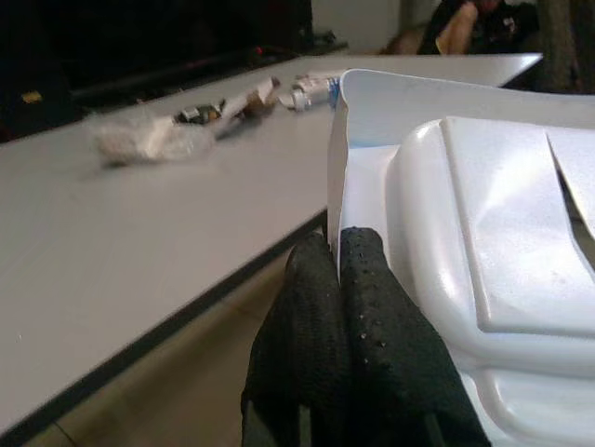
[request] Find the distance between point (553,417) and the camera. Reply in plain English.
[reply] Somewhere near 8.1 cm.
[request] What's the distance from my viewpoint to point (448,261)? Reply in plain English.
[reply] 9.3 cm, roughly.
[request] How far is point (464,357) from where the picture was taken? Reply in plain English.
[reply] About 8.6 cm.
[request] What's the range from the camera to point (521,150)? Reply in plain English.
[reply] I'd say 11.5 cm.
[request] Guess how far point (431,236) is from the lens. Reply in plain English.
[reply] It's roughly 9.7 cm from the lens.
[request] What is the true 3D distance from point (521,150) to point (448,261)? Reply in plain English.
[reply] 5.0 cm or so.
